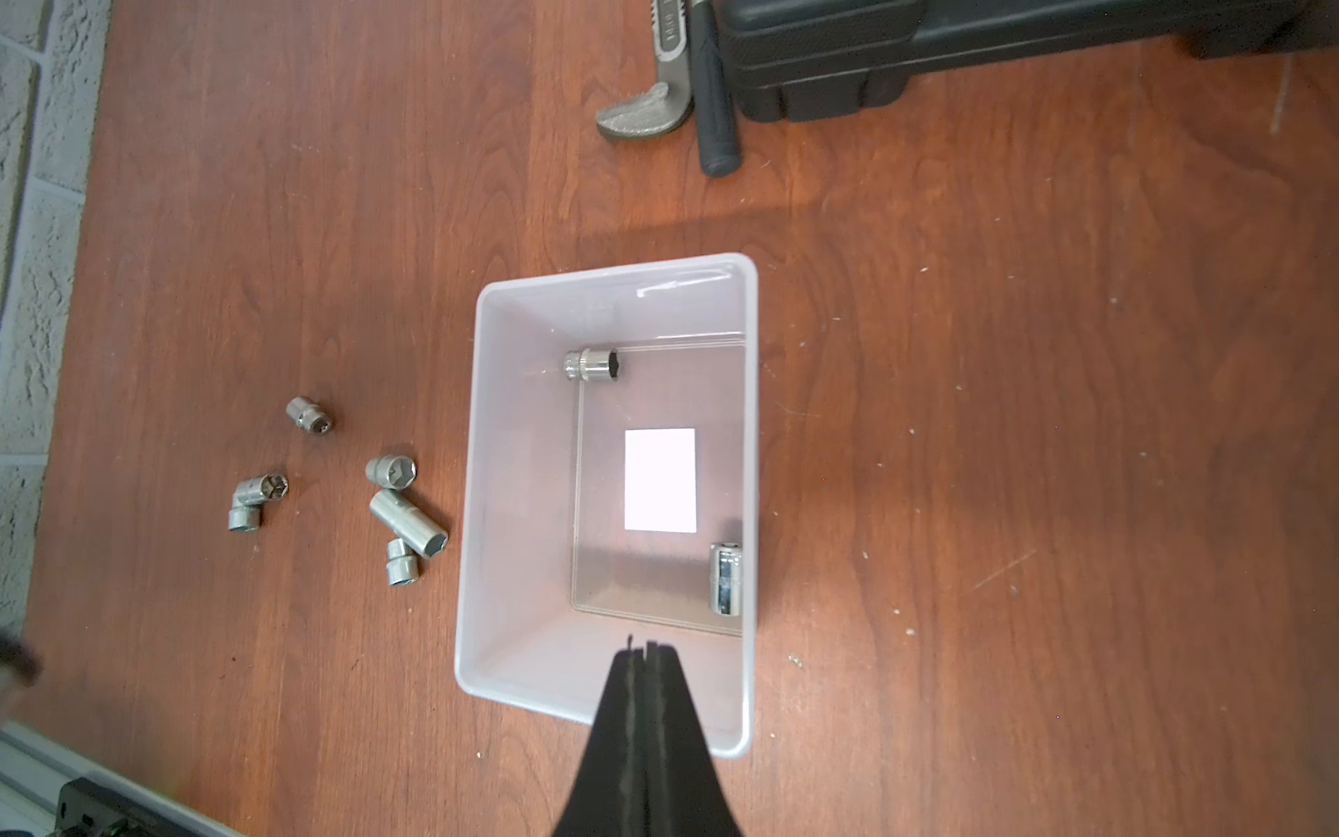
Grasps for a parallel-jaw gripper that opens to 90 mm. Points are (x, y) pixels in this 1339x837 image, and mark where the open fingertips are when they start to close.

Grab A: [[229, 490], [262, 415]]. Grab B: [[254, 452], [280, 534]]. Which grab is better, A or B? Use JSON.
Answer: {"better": "B", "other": "misses"}

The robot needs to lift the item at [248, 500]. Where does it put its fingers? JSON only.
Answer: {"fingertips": [[250, 474], [273, 523]]}

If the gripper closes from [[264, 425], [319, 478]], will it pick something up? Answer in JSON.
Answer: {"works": false, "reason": "misses"}

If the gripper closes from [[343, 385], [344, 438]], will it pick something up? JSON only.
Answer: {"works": false, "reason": "misses"}

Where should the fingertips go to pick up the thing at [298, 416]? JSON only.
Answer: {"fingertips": [[305, 439], [327, 391]]}

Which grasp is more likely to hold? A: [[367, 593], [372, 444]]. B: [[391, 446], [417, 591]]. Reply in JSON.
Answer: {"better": "B", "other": "misses"}

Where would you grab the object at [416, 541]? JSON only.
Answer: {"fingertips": [[407, 598], [416, 442]]}

